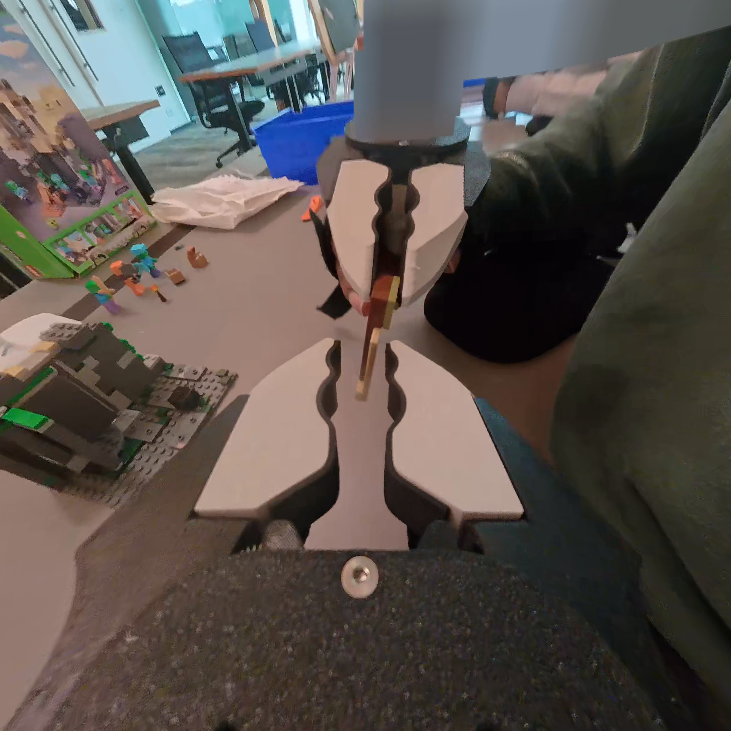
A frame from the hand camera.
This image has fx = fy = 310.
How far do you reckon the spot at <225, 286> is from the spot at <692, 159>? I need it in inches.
approximately 16.9 inches
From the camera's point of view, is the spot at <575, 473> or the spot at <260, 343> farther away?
the spot at <260, 343>
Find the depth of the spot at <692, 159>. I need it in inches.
approximately 6.5 inches
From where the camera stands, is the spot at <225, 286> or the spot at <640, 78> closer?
the spot at <640, 78>
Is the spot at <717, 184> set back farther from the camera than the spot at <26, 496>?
nope
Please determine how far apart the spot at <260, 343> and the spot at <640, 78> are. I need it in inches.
approximately 15.2 inches
